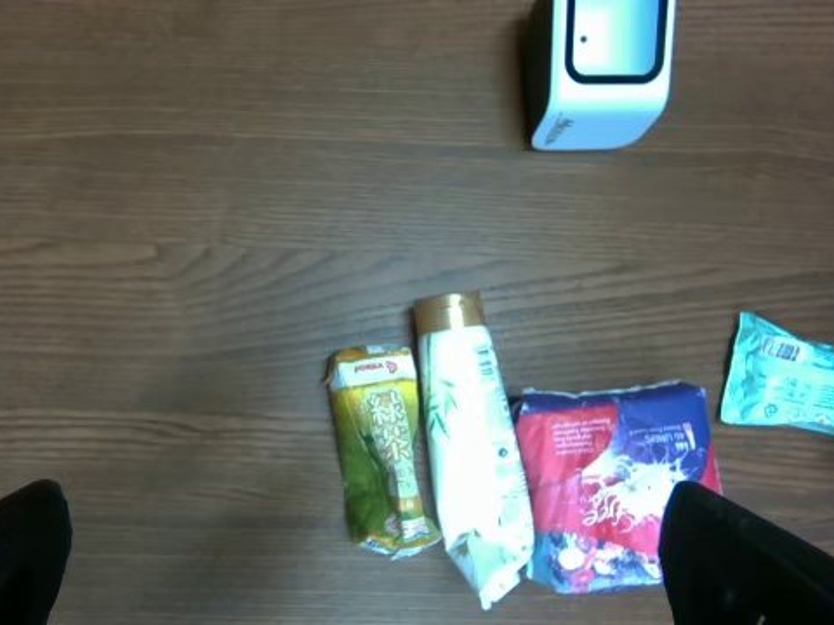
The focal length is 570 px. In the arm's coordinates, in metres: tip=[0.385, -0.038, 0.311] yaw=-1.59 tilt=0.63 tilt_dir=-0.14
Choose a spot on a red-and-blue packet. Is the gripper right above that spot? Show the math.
Red-and-blue packet: pixel (614, 443)
Spot straight below the gripper: (313, 435)
Gap right in the picture ≈ 0.191 m
Gap up in the picture ≈ -0.002 m
Picture right, in the arm's axes = (cos(yaw), sin(yaw)) = (cos(-1.59), sin(-1.59)) = (-0.019, -1.000)
Picture up, in the arm's axes = (-sin(yaw), cos(yaw)) = (1.000, -0.019)
Move = gap right * picture right + gap up * picture up = 0.191 * (-0.019, -1.000) + (-0.002) * (1.000, -0.019) = (-0.006, -0.191) m
Target = tip + move = (0.385, -0.038) + (-0.006, -0.191) = (0.379, -0.229) m
Distance to move = sqrt((-0.006)^2 + (-0.191)^2) = 0.191 m
Lined up (within 0.02 m)? 0.191 >= 0.02, so no
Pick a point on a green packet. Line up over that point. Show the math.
Green packet: pixel (374, 381)
Spot straight below the gripper: (313, 435)
Gap right in the picture ≈ 0.038 m
Gap up in the picture ≈ 0.037 m
Picture right, in the arm's axes = (cos(yaw), sin(yaw)) = (cos(-1.59), sin(-1.59)) = (-0.019, -1.000)
Picture up, in the arm's axes = (-sin(yaw), cos(yaw)) = (1.000, -0.019)
Move = gap right * picture right + gap up * picture up = 0.038 * (-0.019, -1.000) + 0.037 * (1.000, -0.019) = (0.036, -0.039) m
Target = tip + move = (0.385, -0.038) + (0.036, -0.039) = (0.421, -0.077) m
Distance to move = sqrt(0.036^2 + (-0.039)^2) = 0.053 m
Lined up already (within 0.02 m)? 0.053 >= 0.02, so no
